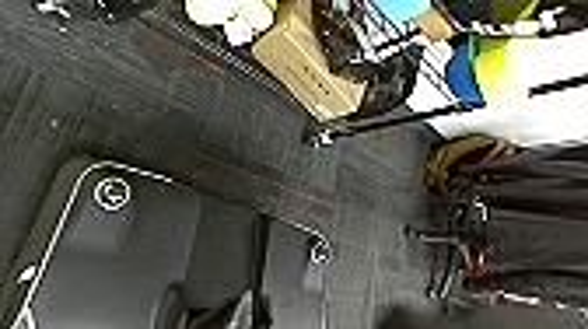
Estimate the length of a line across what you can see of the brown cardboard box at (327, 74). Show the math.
Real span ≈ 31.3 cm
Opposite edges: (277, 24), (356, 103)
Span in the image = √((356 − 277)² + (103 − 24)²) = 112 px
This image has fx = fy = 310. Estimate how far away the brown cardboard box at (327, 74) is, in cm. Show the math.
Depth = focal length × real span / span in the image = 310 × 31.3 / 112 = 86.6 cm
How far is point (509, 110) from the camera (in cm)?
149.6
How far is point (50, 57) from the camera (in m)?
0.731
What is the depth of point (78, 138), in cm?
75.9
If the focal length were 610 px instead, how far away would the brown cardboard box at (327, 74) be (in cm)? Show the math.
Depth = focal length × real span / span in the image = 610 × 31.3 / 112 = 170.5 cm
